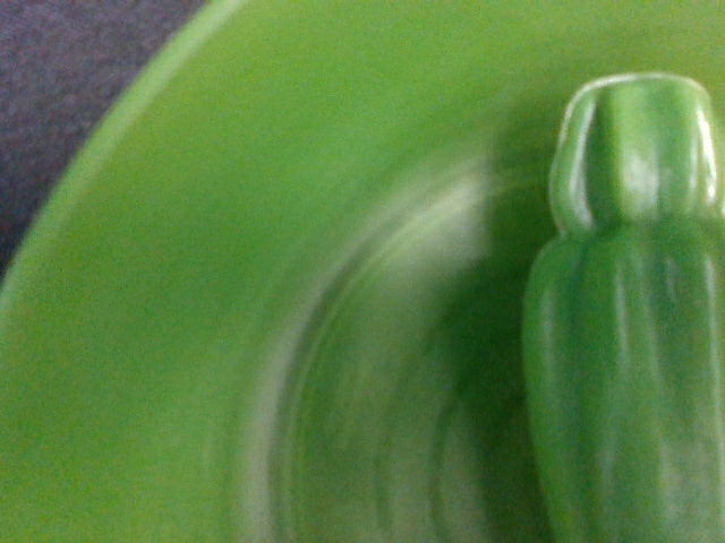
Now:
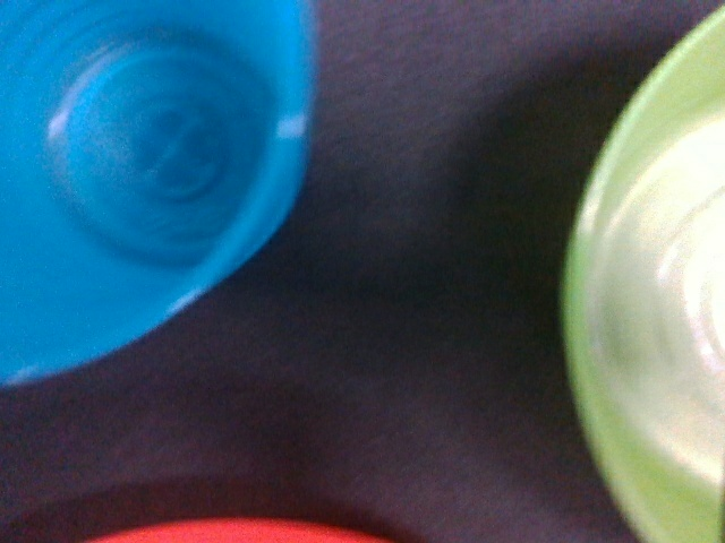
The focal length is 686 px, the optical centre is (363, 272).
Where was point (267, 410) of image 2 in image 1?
out of view
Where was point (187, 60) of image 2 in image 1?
out of view
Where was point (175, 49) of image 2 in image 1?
out of view
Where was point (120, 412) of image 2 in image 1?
out of view
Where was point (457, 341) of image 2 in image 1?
out of view
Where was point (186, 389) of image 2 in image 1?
out of view
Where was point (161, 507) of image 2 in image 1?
out of view
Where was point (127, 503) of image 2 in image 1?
out of view
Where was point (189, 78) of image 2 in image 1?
out of view
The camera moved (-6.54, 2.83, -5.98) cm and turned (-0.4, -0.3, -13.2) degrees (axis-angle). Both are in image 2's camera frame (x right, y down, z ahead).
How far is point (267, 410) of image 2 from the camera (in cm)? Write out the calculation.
Same point in image 1: out of view, so can't triangulate
Depth by eye ≈ 15.3 cm
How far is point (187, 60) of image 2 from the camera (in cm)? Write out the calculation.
Same point in image 1: out of view, so can't triangulate
Depth by eye ≈ 14.9 cm
